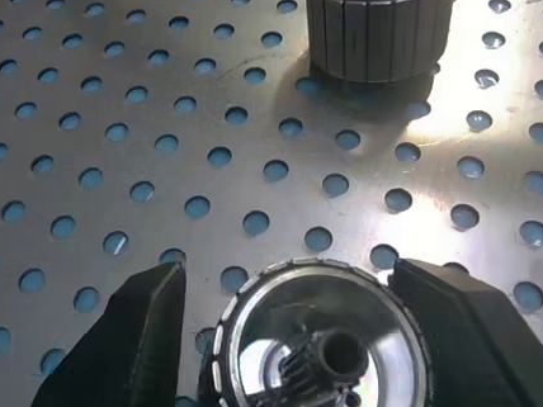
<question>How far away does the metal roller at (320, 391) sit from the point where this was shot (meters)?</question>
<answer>The depth is 0.084 meters.</answer>
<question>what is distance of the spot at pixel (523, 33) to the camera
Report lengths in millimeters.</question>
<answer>It's roughly 149 millimeters from the lens.</answer>
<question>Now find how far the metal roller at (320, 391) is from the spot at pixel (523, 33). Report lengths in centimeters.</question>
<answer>Around 12.2 centimeters, point to point.</answer>
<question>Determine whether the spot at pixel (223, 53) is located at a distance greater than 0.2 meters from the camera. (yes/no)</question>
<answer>No</answer>
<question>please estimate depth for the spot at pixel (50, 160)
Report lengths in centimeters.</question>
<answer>Its depth is about 13.6 centimeters.</answer>
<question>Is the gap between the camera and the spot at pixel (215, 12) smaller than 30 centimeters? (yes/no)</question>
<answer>Yes</answer>
